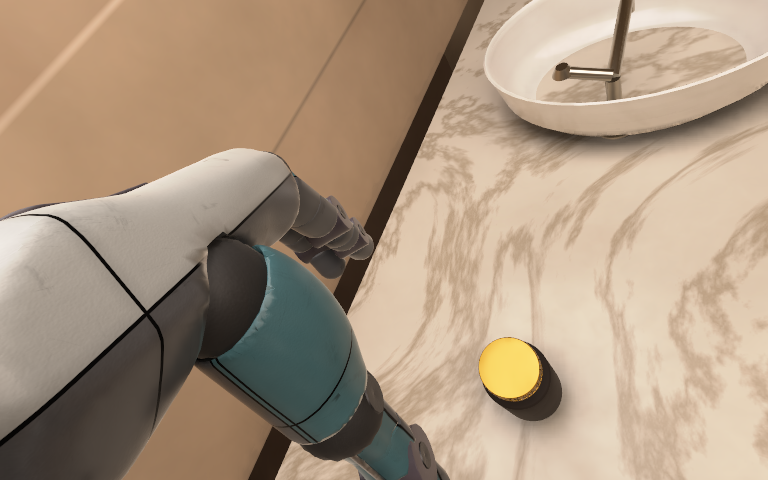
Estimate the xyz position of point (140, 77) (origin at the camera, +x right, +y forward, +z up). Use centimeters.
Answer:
(-33.5, 53.4, 22.3)

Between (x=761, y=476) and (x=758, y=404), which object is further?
(x=758, y=404)

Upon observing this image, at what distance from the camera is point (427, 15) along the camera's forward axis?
3.475 feet

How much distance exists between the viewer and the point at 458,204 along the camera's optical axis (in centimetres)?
83.1

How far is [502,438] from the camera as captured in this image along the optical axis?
0.568m

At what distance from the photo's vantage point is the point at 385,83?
94.8 centimetres

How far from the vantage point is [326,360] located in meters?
0.104

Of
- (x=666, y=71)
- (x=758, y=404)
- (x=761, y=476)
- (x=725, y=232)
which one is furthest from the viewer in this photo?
(x=666, y=71)

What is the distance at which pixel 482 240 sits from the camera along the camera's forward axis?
0.756 m

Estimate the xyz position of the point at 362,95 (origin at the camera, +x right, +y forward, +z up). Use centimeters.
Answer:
(-4.9, 88.8, 33.0)

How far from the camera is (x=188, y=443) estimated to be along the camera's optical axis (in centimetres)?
64.3

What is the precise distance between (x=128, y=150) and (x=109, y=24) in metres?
0.158

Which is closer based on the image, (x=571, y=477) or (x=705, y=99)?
(x=571, y=477)

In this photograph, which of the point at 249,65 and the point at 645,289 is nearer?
the point at 645,289

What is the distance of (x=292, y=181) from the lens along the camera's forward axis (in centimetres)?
14.9

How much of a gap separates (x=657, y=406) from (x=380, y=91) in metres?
0.805

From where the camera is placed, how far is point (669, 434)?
0.481 metres

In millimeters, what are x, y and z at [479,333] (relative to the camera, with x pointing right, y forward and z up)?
(164, 665, -160)

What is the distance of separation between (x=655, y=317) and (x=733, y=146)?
31.4cm

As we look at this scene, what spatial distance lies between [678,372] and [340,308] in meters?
0.578

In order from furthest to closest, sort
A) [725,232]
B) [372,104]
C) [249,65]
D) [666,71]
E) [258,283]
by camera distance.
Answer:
[372,104] → [666,71] → [249,65] → [725,232] → [258,283]

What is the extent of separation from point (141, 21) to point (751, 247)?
89.1 cm

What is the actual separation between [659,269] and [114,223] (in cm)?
68.5
